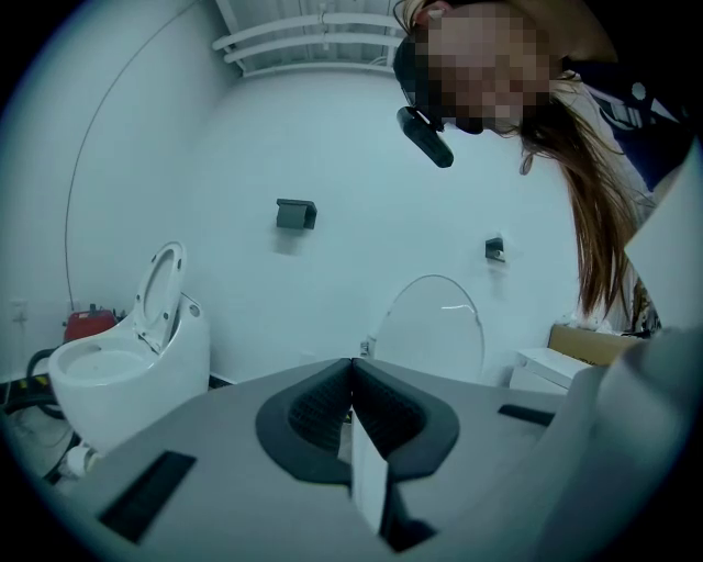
Would you say the point at 264,177 sits under 20 in away from the camera? Return a boolean. -> False
how far away is the point at 305,268 from the camera in this shot
I need it in inches. Just the number. -> 32.3
does the point at 293,339 exceed 50 in in distance from the camera
Return a boolean. -> False
i need the depth for the point at 375,182
I need it in inches. Just the number. -> 33.3
Where along the depth axis is the point at 356,254, counting from the camera (inches)? Just the number. -> 32.6
What's the straight distance from the point at 218,256 over to the point at 293,339 (inches)? Just the number. -> 26.1
How far away does the point at 365,210 sit from the point where this was shot (inches)? Just the number. -> 33.0
